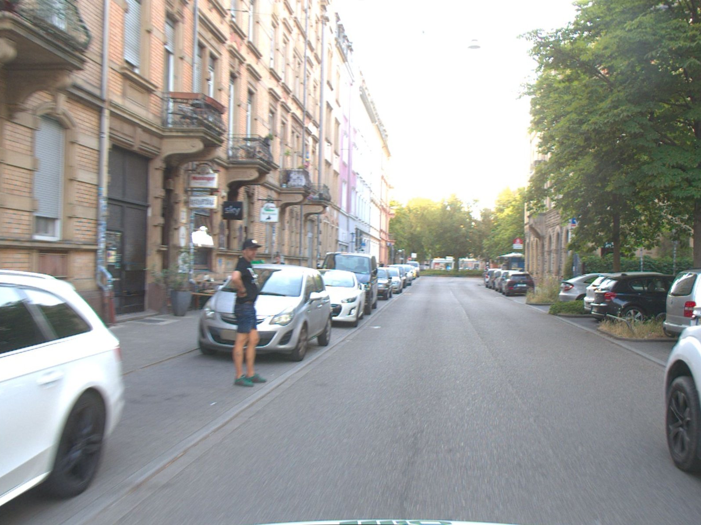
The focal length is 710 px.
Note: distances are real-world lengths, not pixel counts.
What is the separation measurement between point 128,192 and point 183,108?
11.9 feet

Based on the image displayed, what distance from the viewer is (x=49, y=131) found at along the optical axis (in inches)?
509

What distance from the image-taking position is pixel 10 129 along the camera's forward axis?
37.6 ft

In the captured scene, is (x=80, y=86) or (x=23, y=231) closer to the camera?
(x=23, y=231)

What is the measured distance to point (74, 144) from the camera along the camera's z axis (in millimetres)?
13505

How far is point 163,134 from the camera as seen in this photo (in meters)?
17.5

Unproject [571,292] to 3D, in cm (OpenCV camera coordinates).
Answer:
(868, 112, 2768)

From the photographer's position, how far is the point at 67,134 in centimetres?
1341

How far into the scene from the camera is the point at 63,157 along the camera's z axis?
1337cm

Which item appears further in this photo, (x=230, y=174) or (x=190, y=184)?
(x=230, y=174)

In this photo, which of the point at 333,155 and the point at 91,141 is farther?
the point at 333,155

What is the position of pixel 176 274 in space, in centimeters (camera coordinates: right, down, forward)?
(-431, 30, 1756)

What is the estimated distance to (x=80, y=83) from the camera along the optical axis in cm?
1350

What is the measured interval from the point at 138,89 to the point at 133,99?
324 millimetres

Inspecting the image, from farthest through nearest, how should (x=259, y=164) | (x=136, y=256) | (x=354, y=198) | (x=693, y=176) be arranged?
(x=354, y=198)
(x=259, y=164)
(x=136, y=256)
(x=693, y=176)

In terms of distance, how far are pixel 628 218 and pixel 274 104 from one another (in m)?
14.8

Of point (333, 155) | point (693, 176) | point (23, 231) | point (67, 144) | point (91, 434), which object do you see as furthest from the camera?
point (333, 155)

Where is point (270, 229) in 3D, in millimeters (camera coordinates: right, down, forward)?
(-3408, -1366, 30211)

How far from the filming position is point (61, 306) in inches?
183

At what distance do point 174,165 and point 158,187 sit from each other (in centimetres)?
103

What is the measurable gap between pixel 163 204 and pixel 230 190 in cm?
578

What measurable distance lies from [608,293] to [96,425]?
17.1 metres

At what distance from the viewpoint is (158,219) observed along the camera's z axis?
57.8 feet
